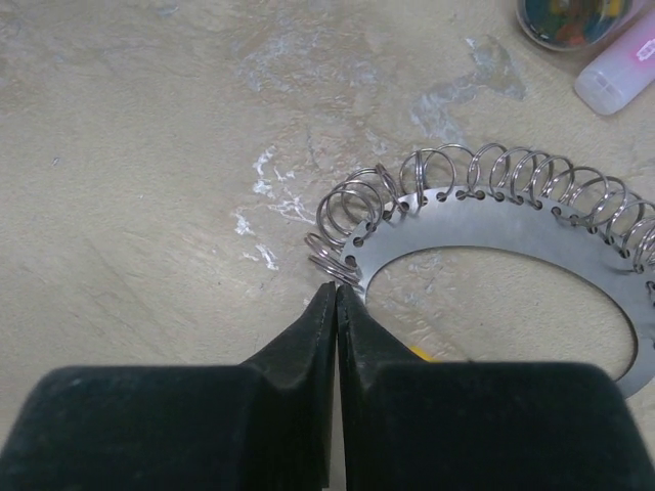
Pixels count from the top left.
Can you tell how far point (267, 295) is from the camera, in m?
0.160 m

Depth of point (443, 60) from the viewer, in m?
0.182 m

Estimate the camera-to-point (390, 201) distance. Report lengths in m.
0.168 m

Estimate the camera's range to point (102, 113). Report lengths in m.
0.173 m

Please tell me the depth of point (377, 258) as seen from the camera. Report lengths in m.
0.163 m

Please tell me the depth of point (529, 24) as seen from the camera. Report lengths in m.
0.174 m

